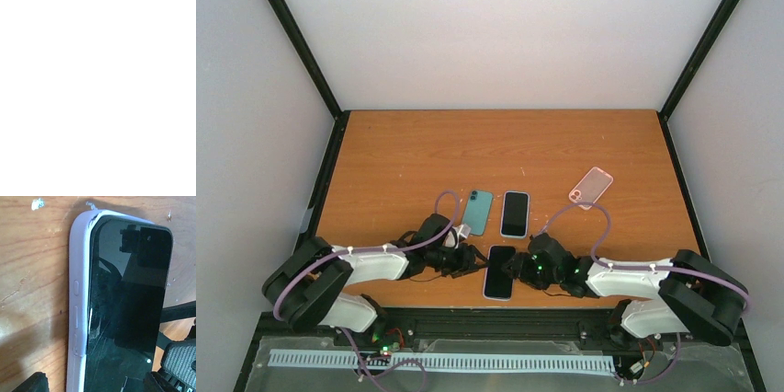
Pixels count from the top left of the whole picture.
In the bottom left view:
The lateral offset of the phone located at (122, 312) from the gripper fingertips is 14 millimetres right.
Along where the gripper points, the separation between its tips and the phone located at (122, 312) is 33 millimetres.
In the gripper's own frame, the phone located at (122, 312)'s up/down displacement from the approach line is 20 millimetres up.
